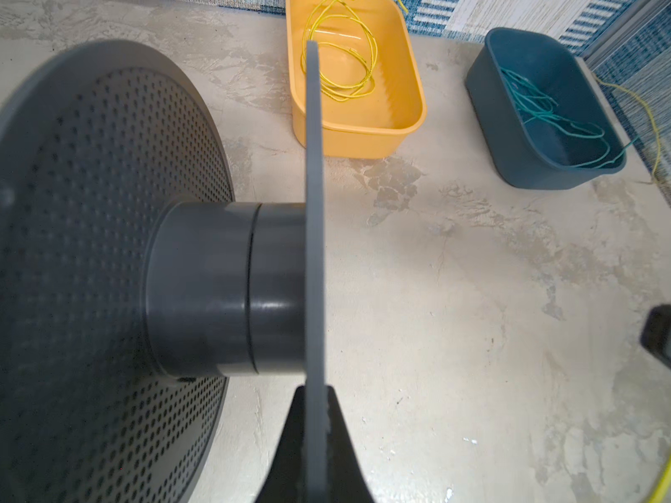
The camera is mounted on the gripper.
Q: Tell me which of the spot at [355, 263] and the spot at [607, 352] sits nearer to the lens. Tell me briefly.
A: The spot at [355, 263], I think.
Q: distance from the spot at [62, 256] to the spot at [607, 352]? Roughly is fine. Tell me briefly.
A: I get 0.52 m.
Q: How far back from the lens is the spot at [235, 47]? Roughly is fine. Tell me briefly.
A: I'd say 0.39 m.
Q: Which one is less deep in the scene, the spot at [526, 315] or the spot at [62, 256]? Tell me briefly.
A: That's the spot at [62, 256].
